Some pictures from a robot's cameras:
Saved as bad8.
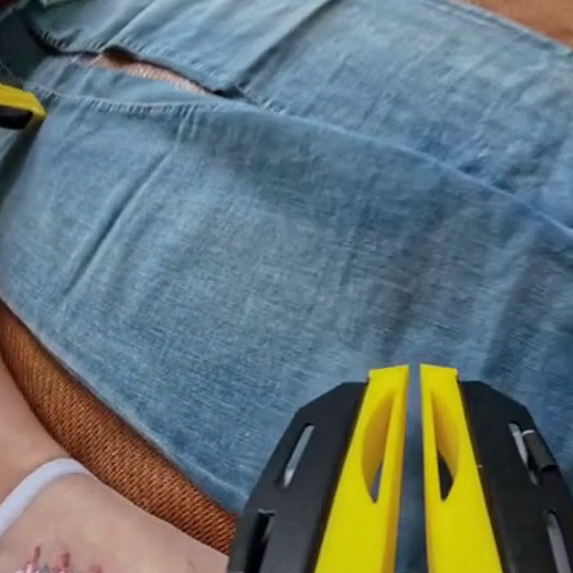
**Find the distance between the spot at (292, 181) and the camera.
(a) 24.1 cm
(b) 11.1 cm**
(a) 24.1 cm

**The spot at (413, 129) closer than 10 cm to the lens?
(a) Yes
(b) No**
(b) No

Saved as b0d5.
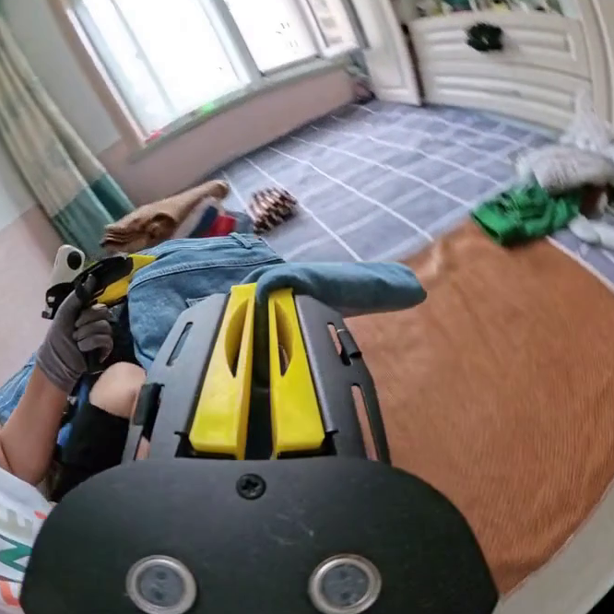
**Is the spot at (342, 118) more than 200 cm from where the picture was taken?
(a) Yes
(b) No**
(b) No

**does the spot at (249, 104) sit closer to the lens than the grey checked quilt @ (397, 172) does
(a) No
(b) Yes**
(a) No

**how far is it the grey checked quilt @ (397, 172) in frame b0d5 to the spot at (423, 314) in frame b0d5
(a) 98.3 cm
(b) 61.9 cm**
(b) 61.9 cm

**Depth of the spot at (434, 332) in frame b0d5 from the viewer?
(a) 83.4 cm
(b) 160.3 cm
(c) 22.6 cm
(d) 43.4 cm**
(d) 43.4 cm

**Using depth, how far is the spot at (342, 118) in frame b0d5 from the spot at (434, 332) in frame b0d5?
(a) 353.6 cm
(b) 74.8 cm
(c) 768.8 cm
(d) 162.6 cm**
(d) 162.6 cm

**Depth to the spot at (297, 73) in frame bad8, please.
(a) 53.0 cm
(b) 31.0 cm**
(b) 31.0 cm

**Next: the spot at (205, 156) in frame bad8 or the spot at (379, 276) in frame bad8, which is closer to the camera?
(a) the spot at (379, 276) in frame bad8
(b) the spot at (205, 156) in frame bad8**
(a) the spot at (379, 276) in frame bad8

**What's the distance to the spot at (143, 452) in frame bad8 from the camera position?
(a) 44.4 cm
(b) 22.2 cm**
(b) 22.2 cm

